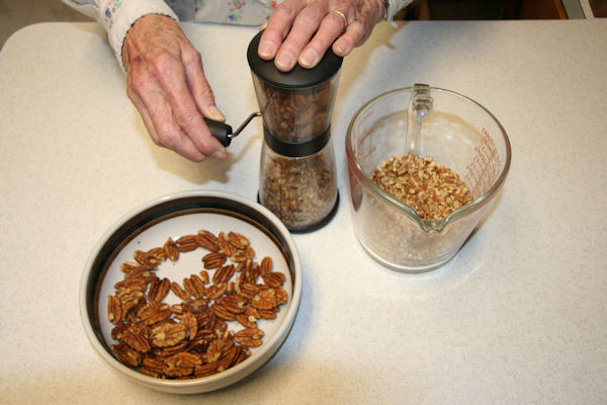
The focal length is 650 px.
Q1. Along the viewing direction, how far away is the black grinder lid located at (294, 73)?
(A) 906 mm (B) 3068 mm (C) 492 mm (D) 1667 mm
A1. (C) 492 mm

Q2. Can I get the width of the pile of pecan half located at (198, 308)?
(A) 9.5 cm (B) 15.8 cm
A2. (B) 15.8 cm

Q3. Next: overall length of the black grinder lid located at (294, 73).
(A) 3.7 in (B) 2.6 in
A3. (B) 2.6 in

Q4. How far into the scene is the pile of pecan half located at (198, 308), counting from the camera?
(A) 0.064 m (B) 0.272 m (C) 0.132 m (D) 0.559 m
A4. (D) 0.559 m

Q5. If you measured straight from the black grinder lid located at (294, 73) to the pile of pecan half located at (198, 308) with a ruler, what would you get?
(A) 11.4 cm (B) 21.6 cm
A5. (B) 21.6 cm

